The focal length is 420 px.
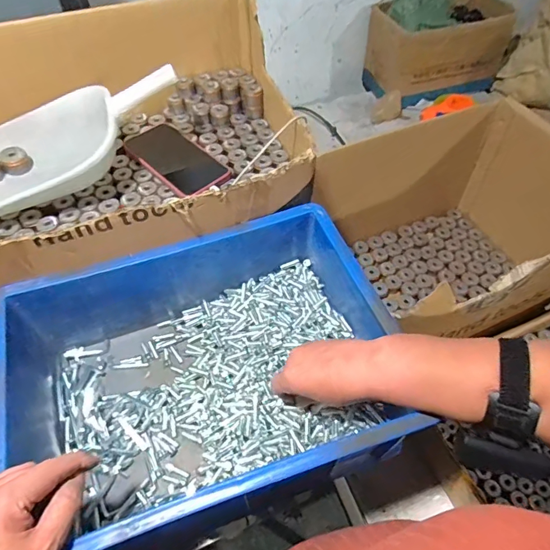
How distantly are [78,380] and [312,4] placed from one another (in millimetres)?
1172

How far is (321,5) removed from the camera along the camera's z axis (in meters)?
1.212

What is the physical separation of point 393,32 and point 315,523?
1399mm

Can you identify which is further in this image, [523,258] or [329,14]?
[329,14]

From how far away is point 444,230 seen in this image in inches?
38.32

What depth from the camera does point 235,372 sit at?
0.525 m

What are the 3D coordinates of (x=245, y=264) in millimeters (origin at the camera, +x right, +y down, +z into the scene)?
(-40, -14, 568)

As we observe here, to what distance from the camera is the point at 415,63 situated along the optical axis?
1.203 meters

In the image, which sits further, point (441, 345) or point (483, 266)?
point (483, 266)

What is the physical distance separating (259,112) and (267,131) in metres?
0.038

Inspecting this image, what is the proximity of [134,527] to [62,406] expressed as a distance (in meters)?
0.237

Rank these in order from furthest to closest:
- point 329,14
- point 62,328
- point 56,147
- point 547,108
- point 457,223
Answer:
point 547,108
point 329,14
point 457,223
point 56,147
point 62,328

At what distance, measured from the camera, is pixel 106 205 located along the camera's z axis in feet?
1.827

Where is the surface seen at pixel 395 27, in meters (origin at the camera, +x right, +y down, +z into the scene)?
(0.328, -0.676, 1.170)

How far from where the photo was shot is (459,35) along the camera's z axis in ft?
3.781

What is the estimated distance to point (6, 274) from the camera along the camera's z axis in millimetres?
463

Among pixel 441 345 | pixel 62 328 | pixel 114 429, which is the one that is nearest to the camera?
pixel 441 345

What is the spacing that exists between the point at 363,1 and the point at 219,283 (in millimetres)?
1101

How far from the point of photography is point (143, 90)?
1.727 ft

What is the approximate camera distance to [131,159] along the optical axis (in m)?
0.617

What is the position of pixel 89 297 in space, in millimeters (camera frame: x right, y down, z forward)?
(-225, 27, 502)

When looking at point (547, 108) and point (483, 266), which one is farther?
point (547, 108)

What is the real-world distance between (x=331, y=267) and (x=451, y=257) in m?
0.496
